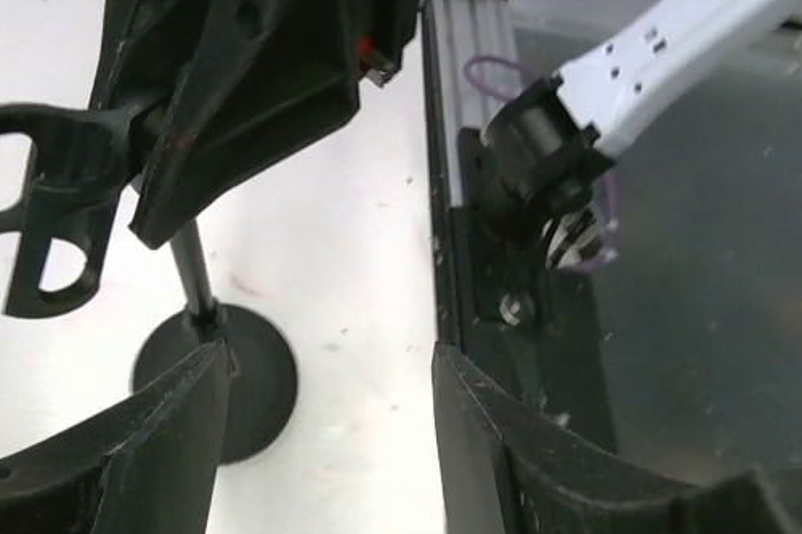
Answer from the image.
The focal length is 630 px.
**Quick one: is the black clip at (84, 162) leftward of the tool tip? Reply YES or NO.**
YES

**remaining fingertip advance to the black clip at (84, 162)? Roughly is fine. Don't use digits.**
two inches

